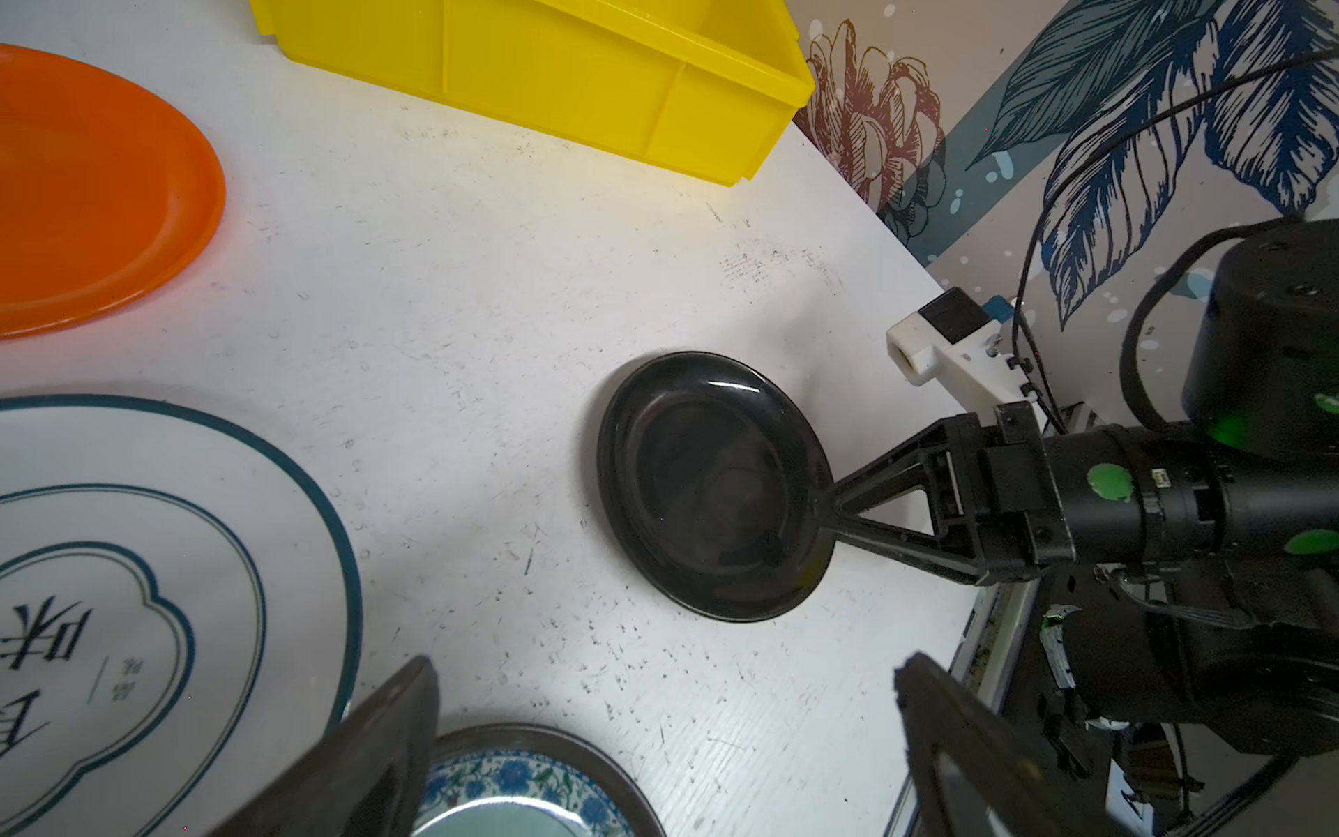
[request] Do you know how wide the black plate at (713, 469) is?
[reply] It's about 0.151 metres across.
